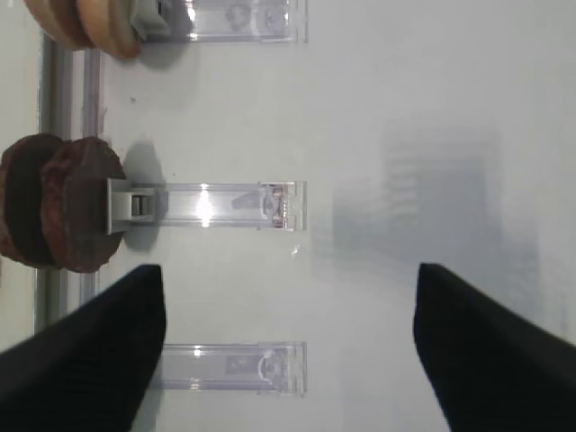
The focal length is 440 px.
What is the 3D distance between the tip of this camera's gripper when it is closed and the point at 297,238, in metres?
0.22

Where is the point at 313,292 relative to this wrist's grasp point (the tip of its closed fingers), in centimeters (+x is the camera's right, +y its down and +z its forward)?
(1.8, 4.5, 22.1)

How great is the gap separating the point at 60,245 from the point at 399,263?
235mm

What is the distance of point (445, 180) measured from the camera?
0.34 metres

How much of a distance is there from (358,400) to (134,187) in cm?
24.2

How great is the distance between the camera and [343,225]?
343 millimetres

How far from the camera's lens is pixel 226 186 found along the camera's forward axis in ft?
1.14

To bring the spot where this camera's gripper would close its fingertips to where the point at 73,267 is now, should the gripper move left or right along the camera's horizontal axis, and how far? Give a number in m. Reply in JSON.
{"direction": "left", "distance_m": 0.135}

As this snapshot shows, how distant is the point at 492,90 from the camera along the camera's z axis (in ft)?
1.11

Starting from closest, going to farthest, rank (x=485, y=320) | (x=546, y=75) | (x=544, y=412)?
(x=544, y=412)
(x=485, y=320)
(x=546, y=75)

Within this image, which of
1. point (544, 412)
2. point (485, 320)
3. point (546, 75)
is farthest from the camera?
point (546, 75)

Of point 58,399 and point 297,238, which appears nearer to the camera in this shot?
point 58,399

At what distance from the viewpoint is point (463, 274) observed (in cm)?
33.8

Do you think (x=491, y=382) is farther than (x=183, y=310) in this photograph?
No

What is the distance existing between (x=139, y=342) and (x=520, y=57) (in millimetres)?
345

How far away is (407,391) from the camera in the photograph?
0.34 metres

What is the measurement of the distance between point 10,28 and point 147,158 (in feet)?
0.50

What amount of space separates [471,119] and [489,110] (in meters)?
0.01

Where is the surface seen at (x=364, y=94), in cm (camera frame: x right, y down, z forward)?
(5.7, -8.4, 34.3)

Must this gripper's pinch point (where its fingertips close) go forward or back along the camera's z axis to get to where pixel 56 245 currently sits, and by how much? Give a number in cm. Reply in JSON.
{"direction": "forward", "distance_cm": 14.1}

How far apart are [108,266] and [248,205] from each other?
4.82 inches

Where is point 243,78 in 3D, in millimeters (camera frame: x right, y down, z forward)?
(-37, -98, 348)

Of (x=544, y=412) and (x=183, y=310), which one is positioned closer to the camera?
(x=544, y=412)

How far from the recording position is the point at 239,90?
1.141 ft

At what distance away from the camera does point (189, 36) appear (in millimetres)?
349

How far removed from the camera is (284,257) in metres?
0.34

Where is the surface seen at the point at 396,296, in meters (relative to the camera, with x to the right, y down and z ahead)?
(0.082, 0.073, 0.340)
